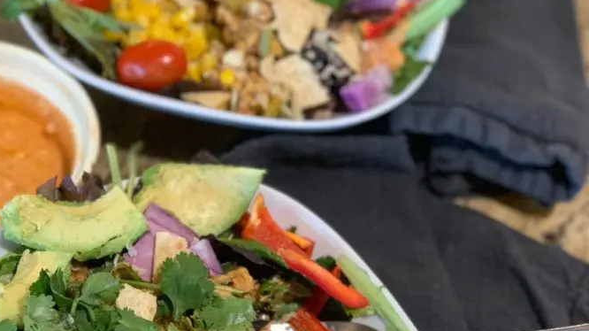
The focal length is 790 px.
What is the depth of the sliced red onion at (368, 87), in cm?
44.2
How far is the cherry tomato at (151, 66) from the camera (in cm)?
41.6
